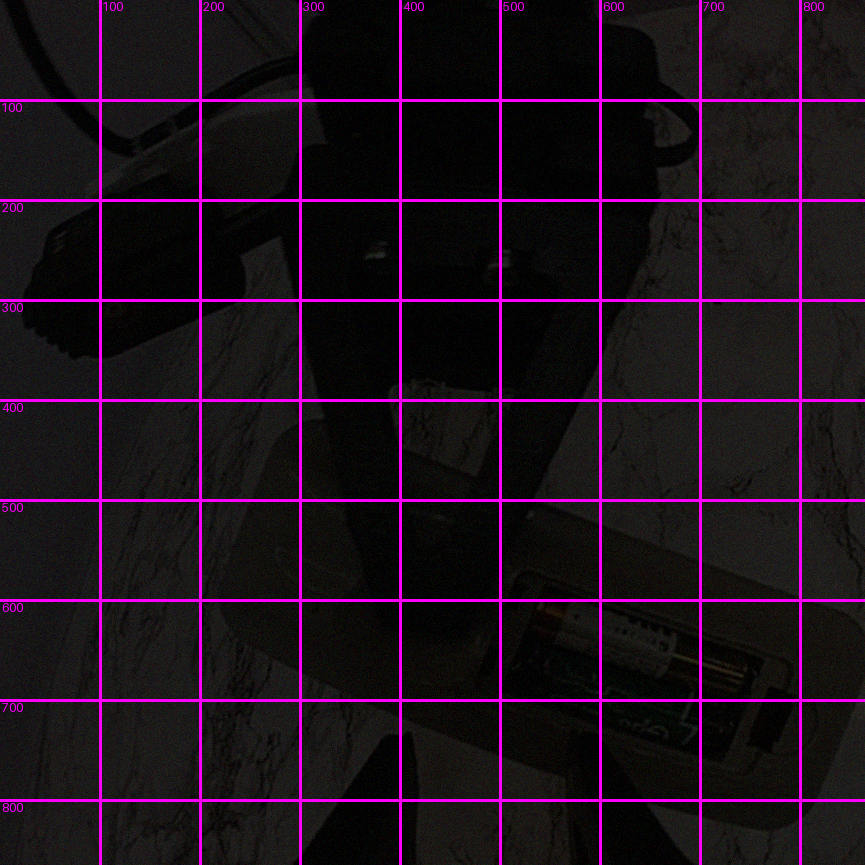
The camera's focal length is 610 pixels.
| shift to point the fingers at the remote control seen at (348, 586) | left by 2.5 cm and up by 2.1 cm |
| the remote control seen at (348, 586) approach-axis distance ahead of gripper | 2.2 cm |
